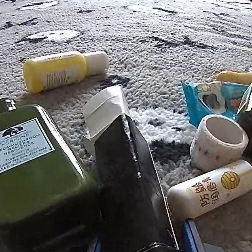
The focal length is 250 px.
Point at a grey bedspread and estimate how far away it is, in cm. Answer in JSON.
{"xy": [187, 24], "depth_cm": 38.7}
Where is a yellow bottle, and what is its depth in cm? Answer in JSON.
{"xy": [62, 69], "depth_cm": 19.2}
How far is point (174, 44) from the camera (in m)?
0.304
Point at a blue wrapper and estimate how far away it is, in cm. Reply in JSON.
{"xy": [207, 97], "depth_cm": 18.8}
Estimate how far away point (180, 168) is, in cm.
15.3
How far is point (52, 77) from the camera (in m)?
0.190
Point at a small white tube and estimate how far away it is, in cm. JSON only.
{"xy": [210, 188], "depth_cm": 12.3}
